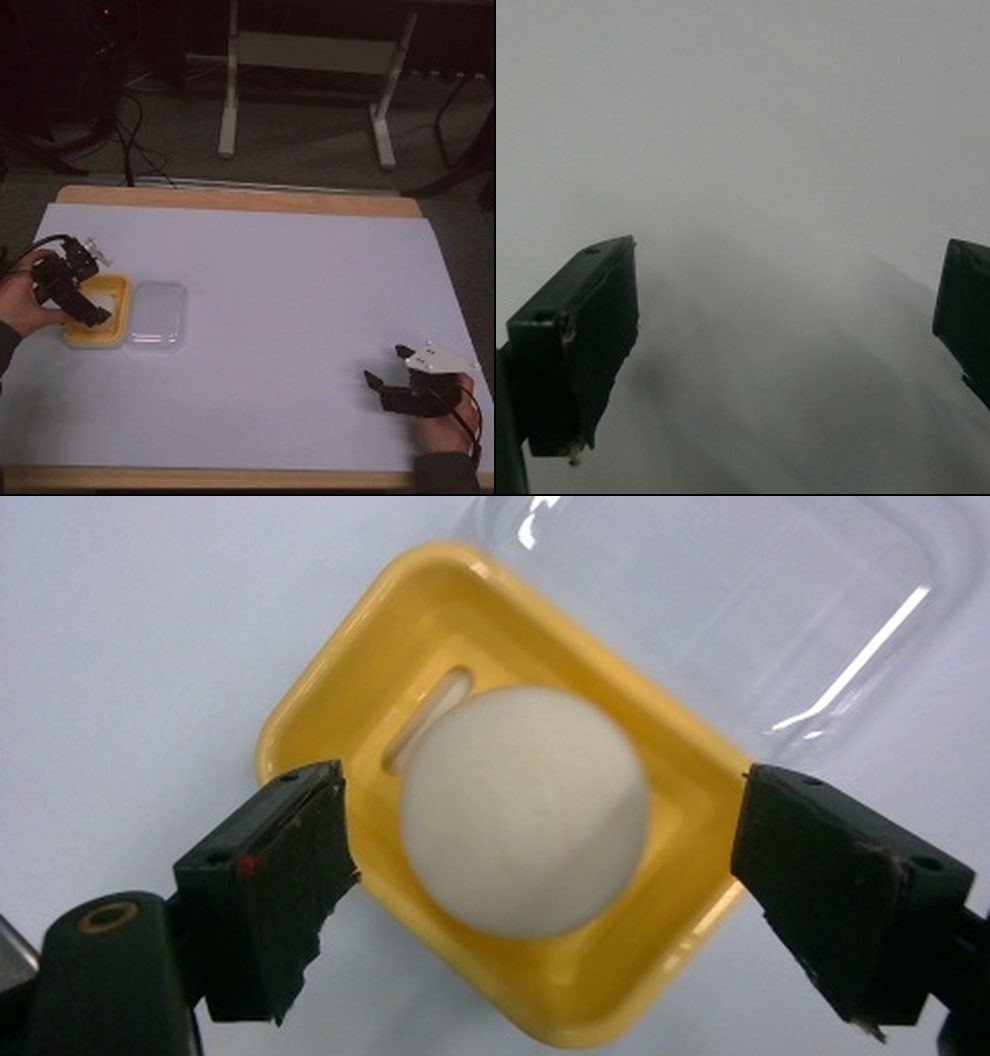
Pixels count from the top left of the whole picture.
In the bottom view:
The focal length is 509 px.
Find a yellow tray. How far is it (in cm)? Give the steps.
Position in the image: (340, 681)
Edges: (322, 650), (698, 942)
Size in the image = √((698 - 322)² + (942 - 650)²) = 476 px
True size ≈ 12.6 cm
Distance = focal length × true size / size in the image = 509 × 12.6 / 476 = 13.5 cm
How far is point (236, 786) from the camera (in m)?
0.185
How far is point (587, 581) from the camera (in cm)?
17.0
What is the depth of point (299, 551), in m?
0.183
